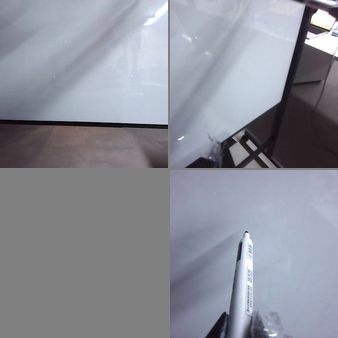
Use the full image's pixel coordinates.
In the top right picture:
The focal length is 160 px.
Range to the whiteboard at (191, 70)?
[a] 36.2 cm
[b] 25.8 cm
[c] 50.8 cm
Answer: a
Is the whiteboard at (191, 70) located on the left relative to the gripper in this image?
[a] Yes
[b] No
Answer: a
